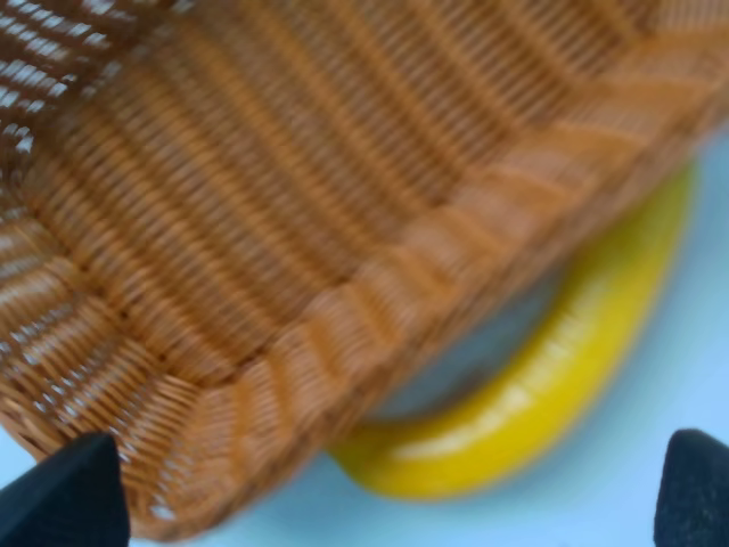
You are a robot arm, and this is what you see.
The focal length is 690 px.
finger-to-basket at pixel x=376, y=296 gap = 4.9 inches
